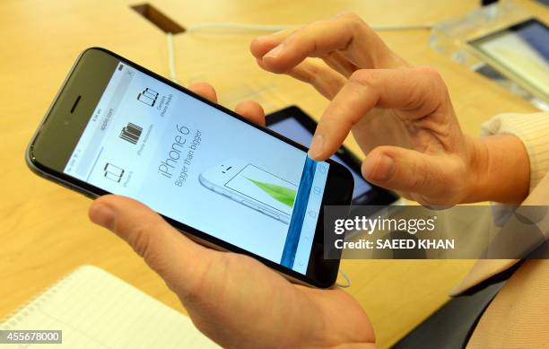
Prompt: How far is the black smartphone seen at (191, 166) from me, looking through this camera in centimetres? A rough figure will do. Format: JSON
Response: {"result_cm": 30}

Prompt: Estimate the distance between the camera and point (438, 278). Report lengths in centimetres. A rough figure will do. Format: JSON
Response: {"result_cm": 35}

Prompt: Are the camera and point (161, 48) separated by more than 34 cm? Format: JSON
Response: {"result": true}

Prompt: Depth reading at point (535, 253) in centimetres? A rough figure will do. Format: JSON
Response: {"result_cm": 31}

Prompt: What is the true 3D distance from point (535, 253) to the black smartphone seen at (191, 166) in centimetres? A rough figure will do. Format: JSON
Response: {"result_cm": 15}

Prompt: Compute the depth of point (196, 290) in camera coordinates. Report lengths in centimetres. A rough figure will do. Format: JSON
Response: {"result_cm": 26}

Prompt: How far is it from point (438, 278) over to point (196, 290) in centimetres? A rough figure will do. Format: JSON
Response: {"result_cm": 14}

